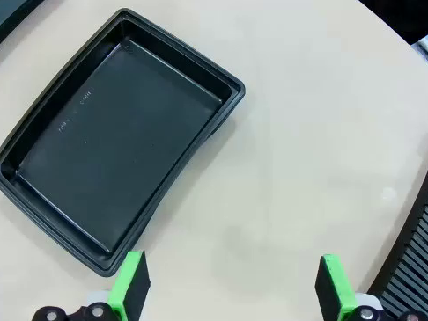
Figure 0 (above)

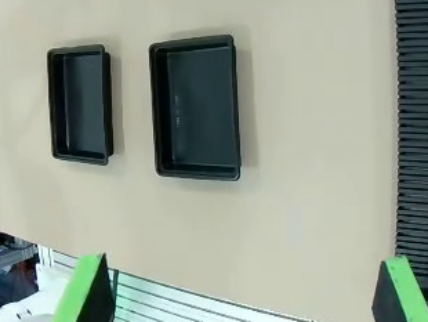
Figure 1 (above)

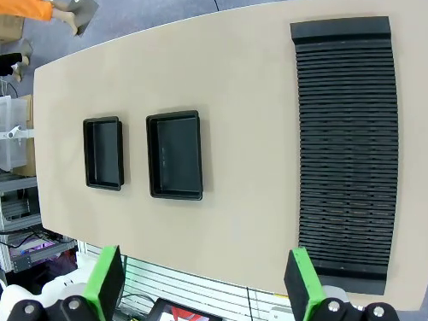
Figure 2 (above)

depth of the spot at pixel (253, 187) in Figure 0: 26.8 centimetres
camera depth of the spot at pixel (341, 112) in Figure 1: 57.9 centimetres
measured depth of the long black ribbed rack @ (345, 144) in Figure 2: 50.1 centimetres
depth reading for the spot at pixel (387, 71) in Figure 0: 31.2 centimetres
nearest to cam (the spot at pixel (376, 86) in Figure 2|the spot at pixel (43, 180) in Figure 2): The spot at pixel (376, 86) in Figure 2
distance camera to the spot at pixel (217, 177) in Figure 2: 64.8 centimetres
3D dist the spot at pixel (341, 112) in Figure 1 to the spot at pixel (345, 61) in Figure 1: 6.2 centimetres
